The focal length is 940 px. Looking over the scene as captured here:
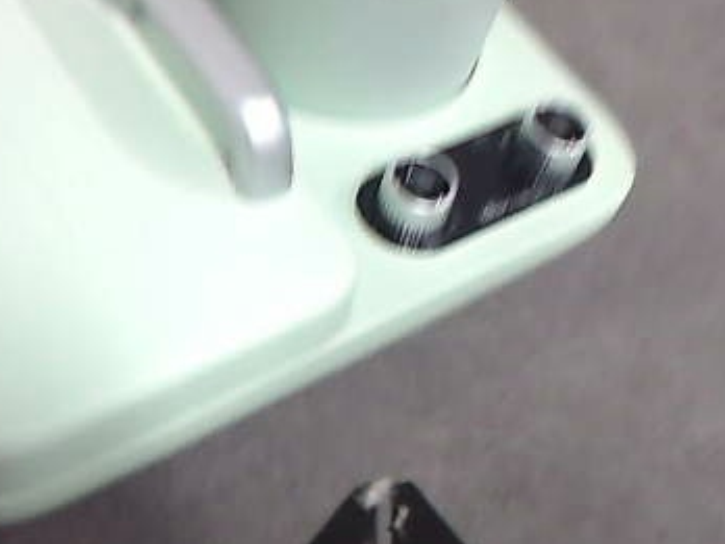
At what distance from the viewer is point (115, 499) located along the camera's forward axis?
1.264 feet

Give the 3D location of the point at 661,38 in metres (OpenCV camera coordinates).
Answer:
(0.198, -0.155, 0.628)

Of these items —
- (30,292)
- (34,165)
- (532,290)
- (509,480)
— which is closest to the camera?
(30,292)

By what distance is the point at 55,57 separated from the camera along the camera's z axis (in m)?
0.396

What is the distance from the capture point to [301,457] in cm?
41.0

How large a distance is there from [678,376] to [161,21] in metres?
0.298

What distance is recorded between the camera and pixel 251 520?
0.390 m

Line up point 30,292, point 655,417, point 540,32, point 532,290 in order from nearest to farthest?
point 30,292
point 655,417
point 532,290
point 540,32

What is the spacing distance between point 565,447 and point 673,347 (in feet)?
0.298

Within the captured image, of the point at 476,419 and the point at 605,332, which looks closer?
the point at 476,419

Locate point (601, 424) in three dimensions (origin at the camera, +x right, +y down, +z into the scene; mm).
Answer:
(114, 73, 449)

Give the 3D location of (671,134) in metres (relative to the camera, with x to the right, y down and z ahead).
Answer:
(0.189, -0.084, 0.577)

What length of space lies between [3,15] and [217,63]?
112 millimetres

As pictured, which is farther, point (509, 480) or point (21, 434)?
point (509, 480)

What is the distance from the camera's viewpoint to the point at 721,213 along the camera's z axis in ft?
1.791

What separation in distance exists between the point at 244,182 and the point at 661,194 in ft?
0.931

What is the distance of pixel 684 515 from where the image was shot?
0.430 m

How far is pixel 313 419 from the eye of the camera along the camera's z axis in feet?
1.380

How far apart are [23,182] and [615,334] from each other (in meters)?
0.292

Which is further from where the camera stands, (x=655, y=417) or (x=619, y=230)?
(x=619, y=230)

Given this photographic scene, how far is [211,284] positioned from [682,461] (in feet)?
0.803

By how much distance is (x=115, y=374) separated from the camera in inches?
12.66

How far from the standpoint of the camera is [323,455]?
413 millimetres
